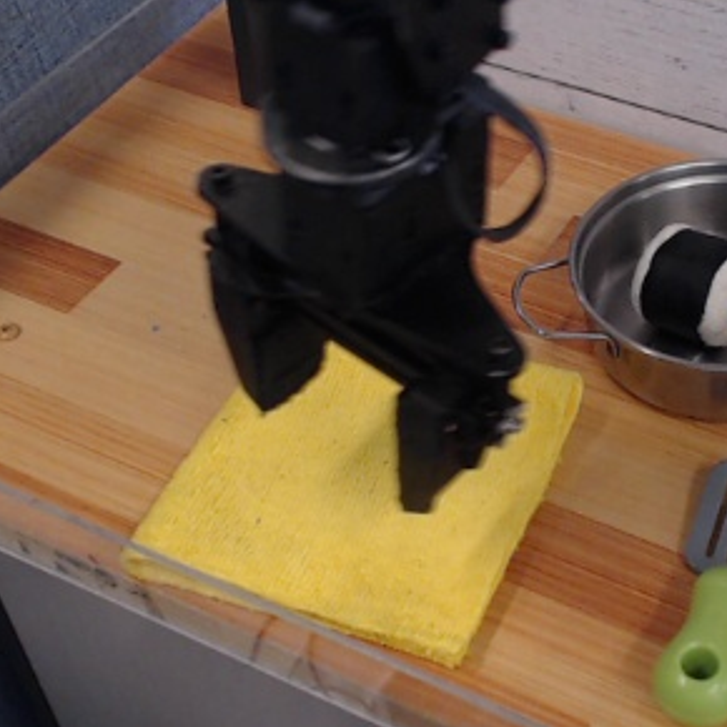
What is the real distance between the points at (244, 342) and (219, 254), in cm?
2.5
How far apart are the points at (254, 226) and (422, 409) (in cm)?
6.3
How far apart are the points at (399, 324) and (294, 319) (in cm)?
6.5
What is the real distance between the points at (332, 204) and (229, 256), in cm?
5.9
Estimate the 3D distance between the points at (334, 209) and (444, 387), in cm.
5.2
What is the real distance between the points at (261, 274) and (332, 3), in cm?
10.1
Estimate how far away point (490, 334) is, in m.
0.359
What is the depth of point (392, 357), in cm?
37.9
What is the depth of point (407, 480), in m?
0.394
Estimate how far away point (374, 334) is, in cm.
38.1
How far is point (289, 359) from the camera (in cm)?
42.3
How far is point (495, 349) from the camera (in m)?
0.356
